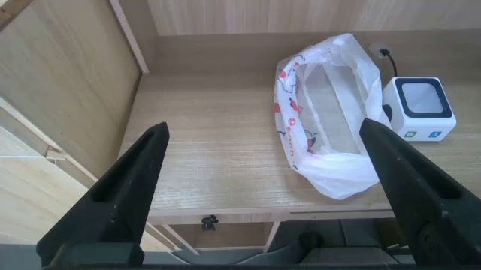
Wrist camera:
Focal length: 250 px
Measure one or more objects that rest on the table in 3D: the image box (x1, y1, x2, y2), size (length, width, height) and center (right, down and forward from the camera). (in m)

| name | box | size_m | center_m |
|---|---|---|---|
| white plastic bag | [274, 34, 391, 200] | [0.355, 0.204, 0.094] | [0.167, -0.060, 0.477] |

